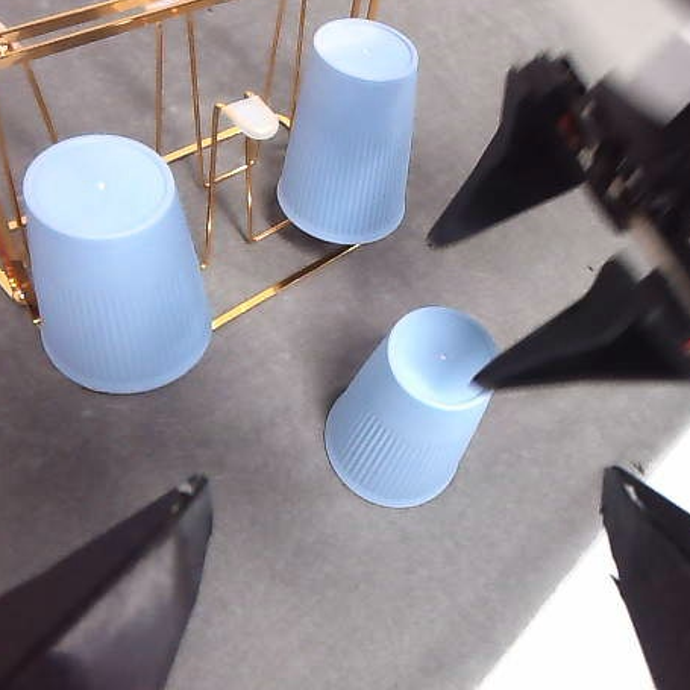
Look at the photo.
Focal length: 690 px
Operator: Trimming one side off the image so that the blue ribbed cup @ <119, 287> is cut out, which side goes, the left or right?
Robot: left
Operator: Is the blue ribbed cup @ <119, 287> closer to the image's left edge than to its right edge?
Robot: yes
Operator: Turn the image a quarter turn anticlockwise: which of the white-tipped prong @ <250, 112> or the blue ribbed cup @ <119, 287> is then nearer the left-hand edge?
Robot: the white-tipped prong
